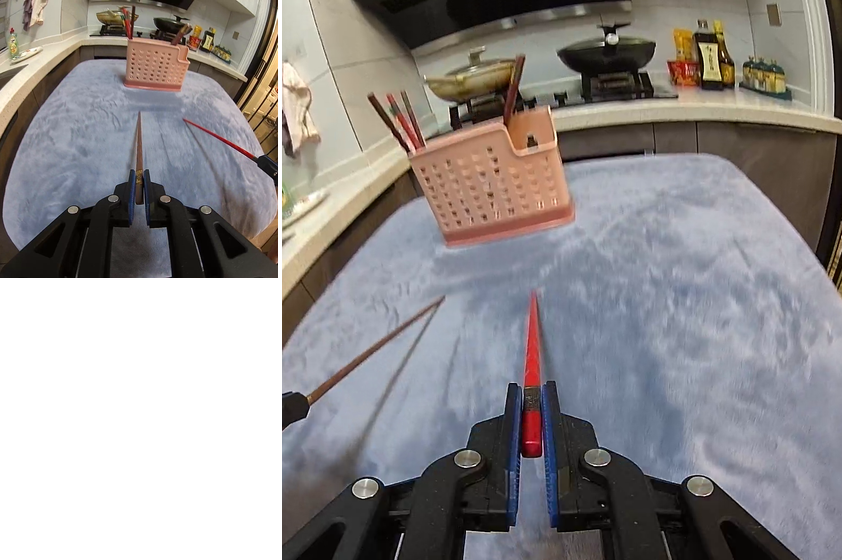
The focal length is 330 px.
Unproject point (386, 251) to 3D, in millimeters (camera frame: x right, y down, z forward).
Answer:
(-288, -53, 492)

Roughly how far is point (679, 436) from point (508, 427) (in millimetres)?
144

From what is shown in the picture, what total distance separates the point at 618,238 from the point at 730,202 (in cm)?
17.8

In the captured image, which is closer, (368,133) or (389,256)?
(389,256)

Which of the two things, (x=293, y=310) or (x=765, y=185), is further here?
(x=765, y=185)

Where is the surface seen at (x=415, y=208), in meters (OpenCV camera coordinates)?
(-0.293, -0.149, 0.615)

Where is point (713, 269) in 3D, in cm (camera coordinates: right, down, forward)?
(15.0, -1.3, 30.1)

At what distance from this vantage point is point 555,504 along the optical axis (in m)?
0.062

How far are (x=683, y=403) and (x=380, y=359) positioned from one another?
0.928 feet

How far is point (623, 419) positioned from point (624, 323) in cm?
8.7

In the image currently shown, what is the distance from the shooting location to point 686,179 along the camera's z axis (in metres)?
0.469

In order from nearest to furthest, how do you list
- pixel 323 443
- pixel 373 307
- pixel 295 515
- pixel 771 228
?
pixel 295 515 < pixel 323 443 < pixel 771 228 < pixel 373 307

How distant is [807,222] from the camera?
89.1 centimetres

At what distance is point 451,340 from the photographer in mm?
295

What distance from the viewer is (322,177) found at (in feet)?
2.742

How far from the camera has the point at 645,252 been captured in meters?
0.340

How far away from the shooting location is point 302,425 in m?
0.236

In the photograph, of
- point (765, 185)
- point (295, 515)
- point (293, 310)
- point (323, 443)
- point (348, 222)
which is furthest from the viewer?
point (765, 185)

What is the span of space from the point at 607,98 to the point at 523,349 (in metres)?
0.841

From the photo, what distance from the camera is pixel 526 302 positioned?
1.038 feet

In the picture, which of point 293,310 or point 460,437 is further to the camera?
point 293,310

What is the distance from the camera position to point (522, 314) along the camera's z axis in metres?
0.305

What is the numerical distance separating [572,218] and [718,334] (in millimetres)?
248
